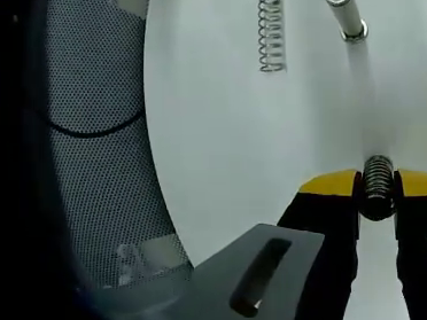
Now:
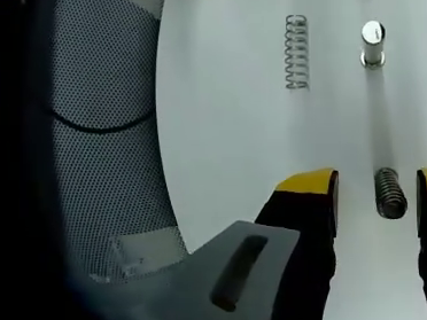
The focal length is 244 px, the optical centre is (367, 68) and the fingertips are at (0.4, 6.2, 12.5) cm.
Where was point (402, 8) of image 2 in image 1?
out of view
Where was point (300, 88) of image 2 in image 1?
[276, 70]
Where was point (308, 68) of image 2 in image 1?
[284, 48]
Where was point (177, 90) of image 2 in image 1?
[162, 87]
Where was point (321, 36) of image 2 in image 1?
[297, 13]
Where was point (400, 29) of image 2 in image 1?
[384, 4]
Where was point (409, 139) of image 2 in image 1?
[401, 121]
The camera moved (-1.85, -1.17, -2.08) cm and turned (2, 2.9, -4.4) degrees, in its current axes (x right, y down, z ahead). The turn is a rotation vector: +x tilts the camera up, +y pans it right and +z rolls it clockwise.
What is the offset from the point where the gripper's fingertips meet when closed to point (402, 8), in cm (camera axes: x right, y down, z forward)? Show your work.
Same point in image 1: out of view, so can't triangulate
Depth ~ 18.1 cm
Right of the camera ~ 2.7 cm
Down from the camera ~ -4.6 cm
Offset = (right, down, depth) - fingertips = (2.7, -4.6, 18.1) - (0.4, 6.2, 12.5) = (2.3, -10.8, 5.6) cm
Would the fingertips close on that exact spot? no
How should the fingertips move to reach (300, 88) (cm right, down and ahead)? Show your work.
Same point in image 1: (276, 70)
Lens distortion: small
With the camera's turn undone = (276, 70) rotated by (-2, -2.9, 4.4) degrees = (261, 71)
Disparity in x = 261 - 300 = -39 px
Pixels from centre = 261 - 367 = -106 px
Depth = (focal length * move right - pixels from centre * move ahead) / disparity = (244 * (-1.85) - (-106) * (-2.08)) / (-39) = (-451.4 - 220.48) / (-39) = -671.88 / (-39) = 17.2 cm
Right of the camera ~ -4.9 cm
Down from the camera ~ 1.4 cm
Offset = (right, down, depth) - fingertips = (-4.9, 1.4, 17.2) - (0.4, 6.2, 12.5) = (-5.3, -4.8, 4.7) cm
Would the fingertips close on that exact spot? no
